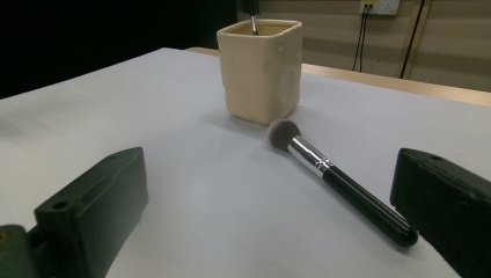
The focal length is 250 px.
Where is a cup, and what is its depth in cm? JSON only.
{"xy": [259, 70], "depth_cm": 26.9}
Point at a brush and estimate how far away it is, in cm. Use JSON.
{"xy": [338, 183], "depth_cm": 21.0}
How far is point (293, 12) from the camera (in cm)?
146.6
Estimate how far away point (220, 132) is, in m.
0.313
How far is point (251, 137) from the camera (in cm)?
29.9
